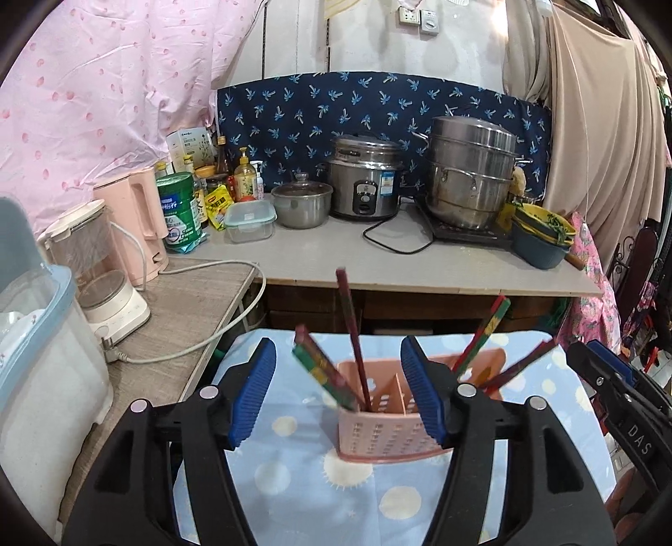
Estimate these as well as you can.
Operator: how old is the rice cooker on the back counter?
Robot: Can't tell from the photo
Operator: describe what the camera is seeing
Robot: A cluttered home kitchen with pots, bottles and small appliances on the counters, and black gripper fingers with blue pads in front of a pink holder of chopsticks on a light blue cloth.
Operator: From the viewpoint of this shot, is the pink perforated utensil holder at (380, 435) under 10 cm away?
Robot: no
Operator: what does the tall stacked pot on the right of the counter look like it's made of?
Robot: Shiny metal, probably stainless steel
